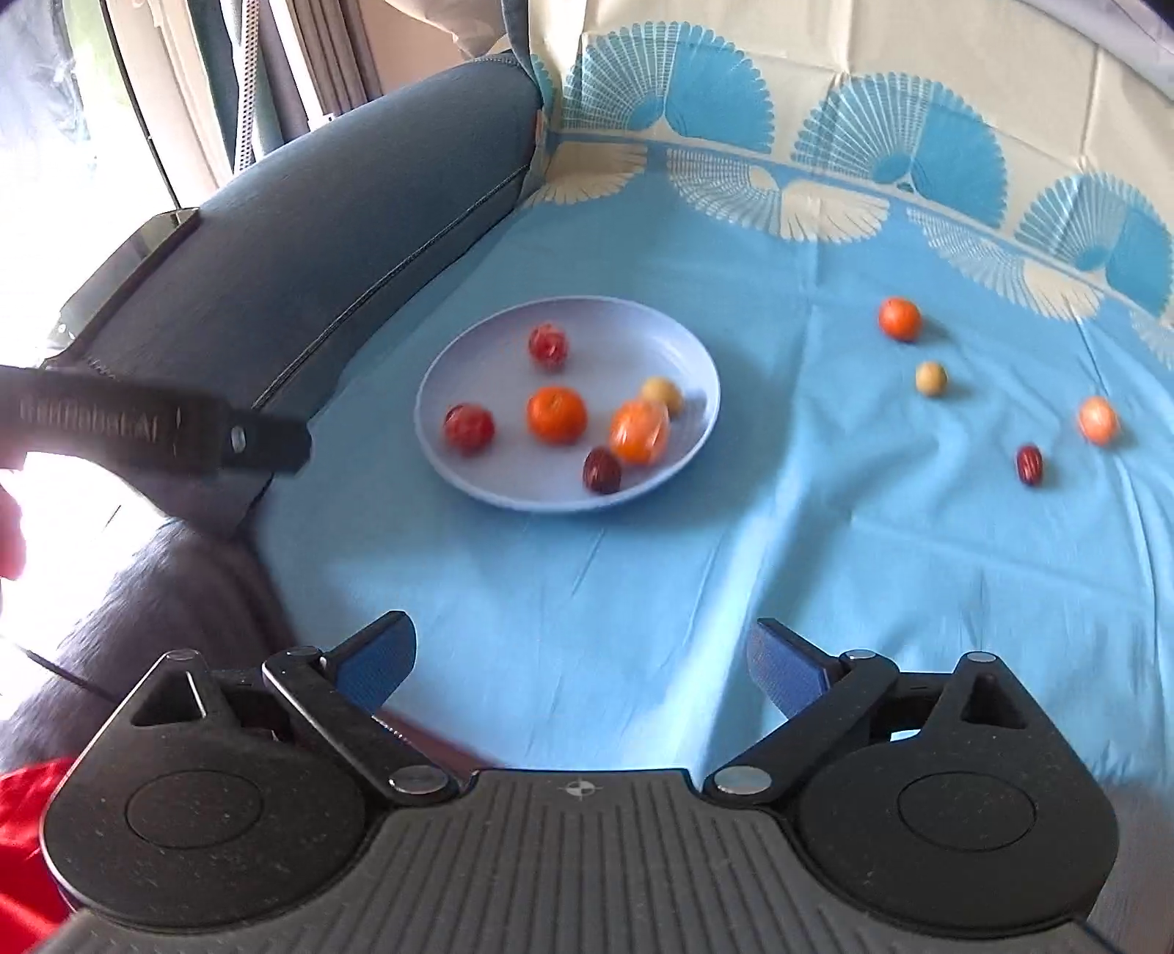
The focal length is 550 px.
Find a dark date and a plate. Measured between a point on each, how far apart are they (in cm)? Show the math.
Dark date: at (1029, 464), depth ~ 29.3 cm
Plate: at (470, 470), depth ~ 33.7 cm
Difference in the image plane ~ 38.4 cm
Depth difference = 33.7 - 29.3 = 4.4 cm
Total distance = sqrt(difference in the image plane**2 + depth difference**2) = sqrt(38.4**2 + 4.4**2) = 38.7 cm
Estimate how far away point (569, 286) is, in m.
0.459
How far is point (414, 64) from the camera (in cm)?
78.7
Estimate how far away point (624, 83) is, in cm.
53.2
